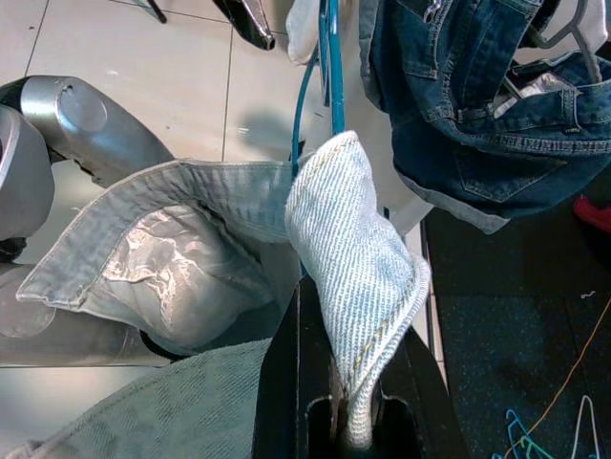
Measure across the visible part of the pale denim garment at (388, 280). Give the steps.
Real span ≈ 2.3 cm
Edges: (320, 300), (429, 269)
Span in pixels = √((429 − 320)² + (300 − 269)²) = 113 px
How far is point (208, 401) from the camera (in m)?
0.11
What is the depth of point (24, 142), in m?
0.31
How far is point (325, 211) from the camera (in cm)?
8.1
